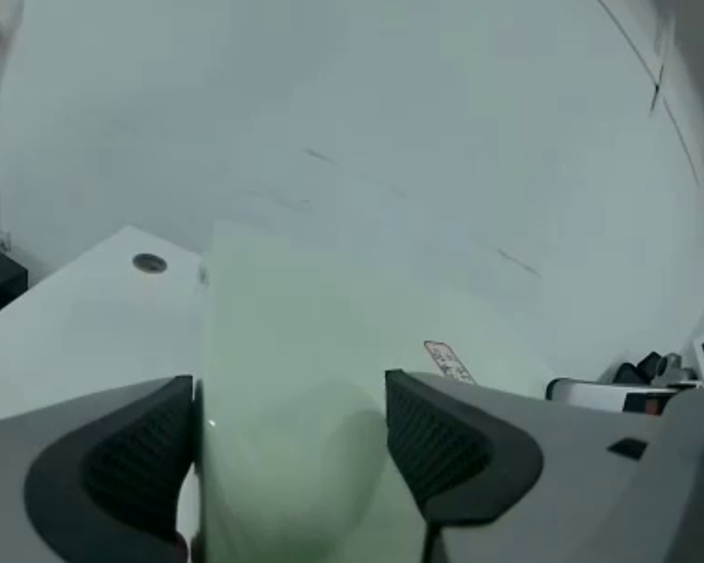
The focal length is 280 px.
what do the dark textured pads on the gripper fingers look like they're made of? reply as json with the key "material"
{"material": "rubber"}

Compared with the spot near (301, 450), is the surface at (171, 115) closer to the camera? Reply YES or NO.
NO.

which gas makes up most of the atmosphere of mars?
carbon dioxide

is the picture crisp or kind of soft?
it's kind of soft and hazy, with little fine detail.

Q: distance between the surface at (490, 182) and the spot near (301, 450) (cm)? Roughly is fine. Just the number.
94

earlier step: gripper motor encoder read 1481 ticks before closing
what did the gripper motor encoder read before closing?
1481 ticks

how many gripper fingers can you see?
there are two gripper fingers in view.

